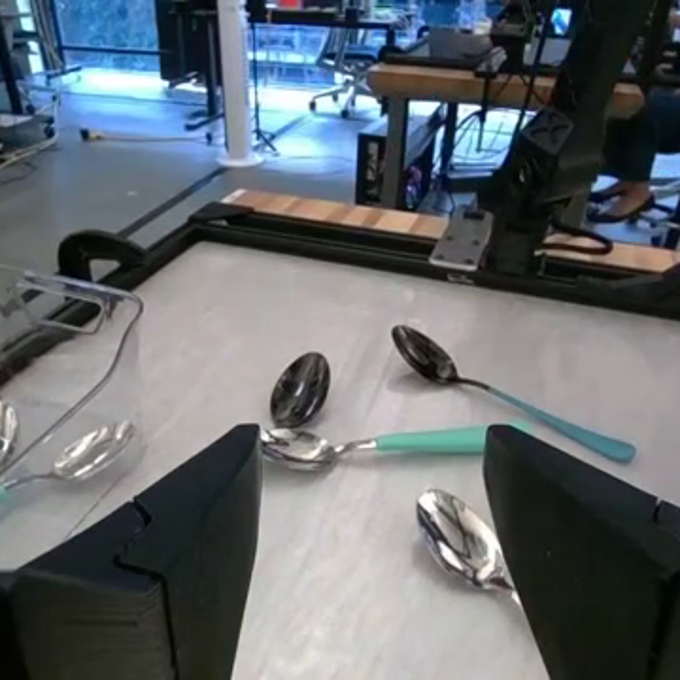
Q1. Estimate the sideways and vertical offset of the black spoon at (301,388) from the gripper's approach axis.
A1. The gripper should go 2.3 cm to the left and 12.3 cm down.

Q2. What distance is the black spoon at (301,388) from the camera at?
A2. Around 43.8 cm.

